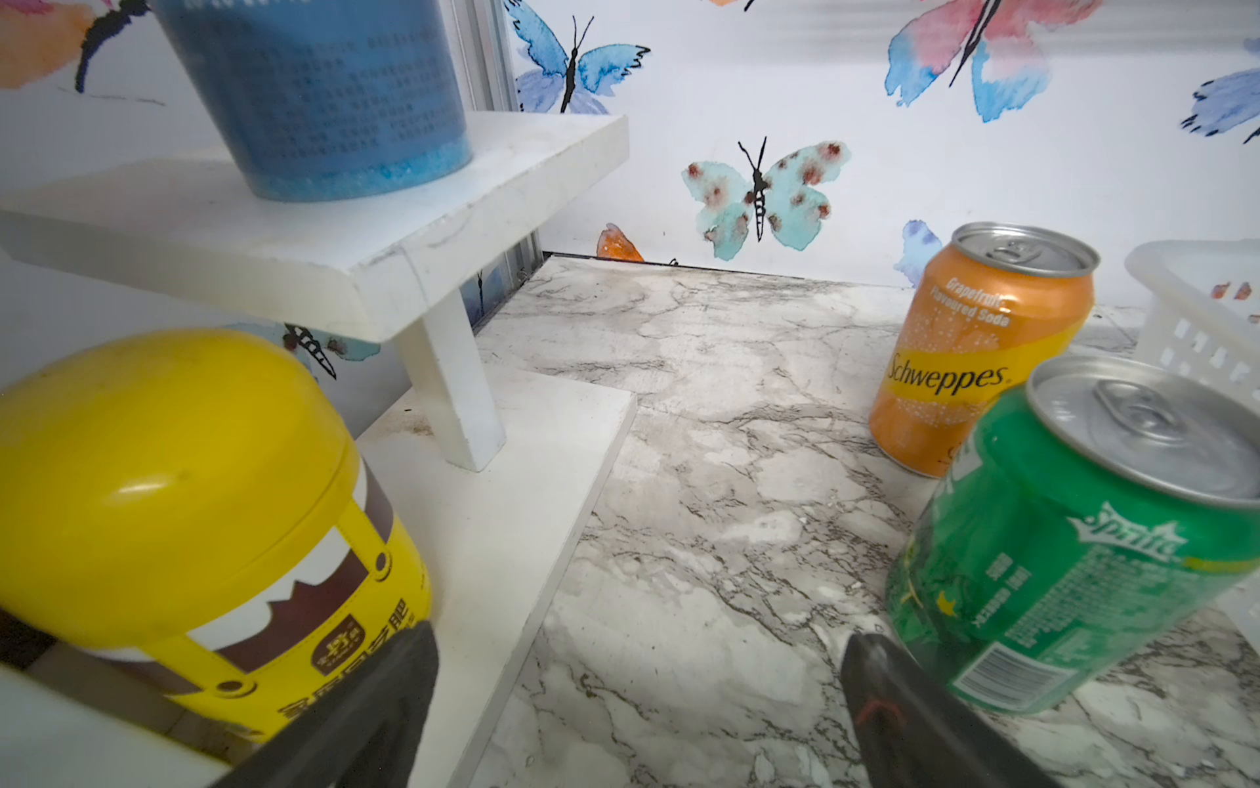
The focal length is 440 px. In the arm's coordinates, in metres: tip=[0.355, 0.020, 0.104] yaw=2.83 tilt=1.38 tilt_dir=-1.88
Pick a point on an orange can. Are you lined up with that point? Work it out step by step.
Orange can: at (1004, 299)
Spot straight below the gripper: (640, 787)
Gap right in the picture ~ 0.153 m
Gap up in the picture ~ 0.125 m
Picture right, in the arm's axes = (cos(yaw), sin(yaw)) = (cos(2.83), sin(2.83)) = (-0.952, 0.307)
Picture up, in the arm's axes = (-sin(yaw), cos(yaw)) = (-0.307, -0.952)
Move = gap right * picture right + gap up * picture up = 0.153 * (-0.952, 0.307) + 0.125 * (-0.307, -0.952) = (-0.184, -0.072) m
Target = tip + move = (0.355, 0.020) + (-0.184, -0.072) = (0.171, -0.052) m
Length of the move = sqrt((-0.184)**2 + (-0.072)**2) = 0.198 m
Lined up (within 0.02 m)? 0.198 >= 0.02, so no
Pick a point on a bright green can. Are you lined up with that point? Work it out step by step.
Bright green can: at (1087, 529)
Spot straight below the gripper: (640, 787)
Gap right in the picture ~ 0.112 m
Gap up in the picture ~ 0.024 m
Picture right, in the arm's axes = (cos(yaw), sin(yaw)) = (cos(2.83), sin(2.83)) = (-0.952, 0.307)
Picture up, in the arm's axes = (-sin(yaw), cos(yaw)) = (-0.307, -0.952)
Move = gap right * picture right + gap up * picture up = 0.112 * (-0.952, 0.307) + 0.024 * (-0.307, -0.952) = (-0.114, 0.012) m
Target = tip + move = (0.355, 0.020) + (-0.114, 0.012) = (0.241, 0.032) m
Length of the move = sqrt((-0.114)**2 + 0.012**2) = 0.115 m
Lined up (within 0.02 m)? 0.115 >= 0.02, so no
